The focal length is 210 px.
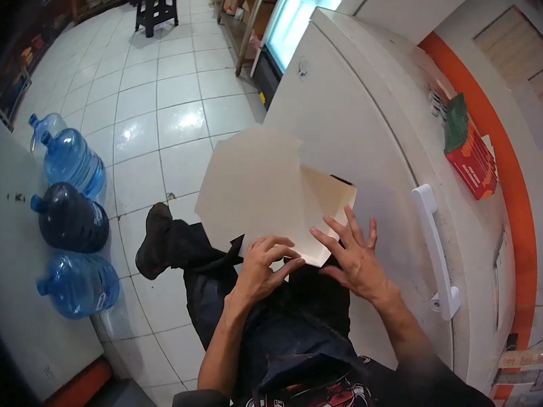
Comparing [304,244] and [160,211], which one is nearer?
[304,244]

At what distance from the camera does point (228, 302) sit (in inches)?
13.27

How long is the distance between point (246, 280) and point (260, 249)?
0.06 m

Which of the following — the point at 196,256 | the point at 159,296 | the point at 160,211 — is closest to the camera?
the point at 196,256

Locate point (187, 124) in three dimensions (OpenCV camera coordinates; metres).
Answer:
(-0.495, -0.454, 1.084)

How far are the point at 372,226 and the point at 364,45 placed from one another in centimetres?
45.9

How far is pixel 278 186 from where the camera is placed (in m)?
0.43

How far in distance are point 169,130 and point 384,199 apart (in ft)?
3.68

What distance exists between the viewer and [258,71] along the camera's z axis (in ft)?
3.57

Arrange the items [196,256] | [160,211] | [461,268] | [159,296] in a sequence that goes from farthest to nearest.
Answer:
[159,296] > [160,211] > [196,256] > [461,268]

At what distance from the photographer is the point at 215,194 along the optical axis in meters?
0.43

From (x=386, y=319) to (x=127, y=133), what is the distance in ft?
4.56

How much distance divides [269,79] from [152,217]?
37.10 inches

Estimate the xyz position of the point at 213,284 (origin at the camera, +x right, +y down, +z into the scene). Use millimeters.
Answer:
(-135, 184, 437)

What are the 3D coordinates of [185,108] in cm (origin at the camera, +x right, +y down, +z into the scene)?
(-54.1, -58.1, 111.3)

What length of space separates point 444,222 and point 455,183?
0.320 feet

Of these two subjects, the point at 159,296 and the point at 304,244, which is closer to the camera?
the point at 304,244

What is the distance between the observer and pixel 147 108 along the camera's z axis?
3.404 feet

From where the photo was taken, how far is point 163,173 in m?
0.98

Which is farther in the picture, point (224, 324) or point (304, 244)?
point (304, 244)

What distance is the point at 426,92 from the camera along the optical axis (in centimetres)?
38.1

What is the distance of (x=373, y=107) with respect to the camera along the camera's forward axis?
38.6 cm

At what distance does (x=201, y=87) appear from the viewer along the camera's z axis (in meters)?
1.18
